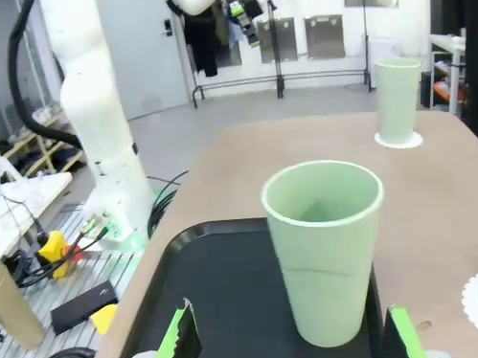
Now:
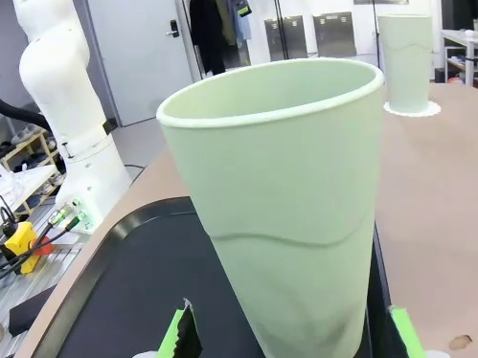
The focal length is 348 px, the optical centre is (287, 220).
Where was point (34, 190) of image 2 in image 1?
[54, 197]
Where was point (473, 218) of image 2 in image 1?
[439, 240]
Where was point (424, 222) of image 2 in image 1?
[404, 243]
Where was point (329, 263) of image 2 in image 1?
[350, 282]
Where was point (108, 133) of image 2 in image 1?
[136, 153]
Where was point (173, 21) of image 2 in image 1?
[167, 20]
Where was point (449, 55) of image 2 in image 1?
[436, 60]
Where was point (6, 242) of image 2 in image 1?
[40, 250]
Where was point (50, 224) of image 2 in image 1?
[82, 233]
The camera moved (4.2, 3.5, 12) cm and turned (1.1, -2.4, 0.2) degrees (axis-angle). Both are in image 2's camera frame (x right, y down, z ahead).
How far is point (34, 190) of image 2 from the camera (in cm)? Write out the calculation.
Match in image 1: (54, 197)
Lens distortion: too large to triangulate
Depth ≈ 77.3 cm
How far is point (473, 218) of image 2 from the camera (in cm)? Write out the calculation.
Match in image 1: (439, 240)
Lens distortion: too large to triangulate
Depth ≈ 28.6 cm
